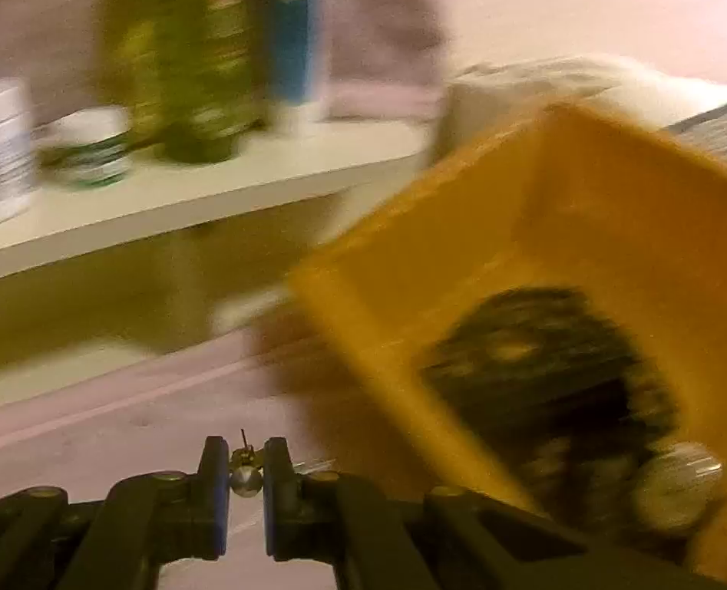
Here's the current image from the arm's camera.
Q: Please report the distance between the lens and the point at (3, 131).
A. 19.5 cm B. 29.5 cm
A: A
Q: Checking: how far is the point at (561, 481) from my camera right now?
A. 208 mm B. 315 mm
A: A
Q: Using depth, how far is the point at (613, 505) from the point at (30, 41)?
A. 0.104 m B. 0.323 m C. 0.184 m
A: B
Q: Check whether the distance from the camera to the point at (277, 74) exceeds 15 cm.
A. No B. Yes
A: B
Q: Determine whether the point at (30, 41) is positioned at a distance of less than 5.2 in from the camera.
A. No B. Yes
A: A
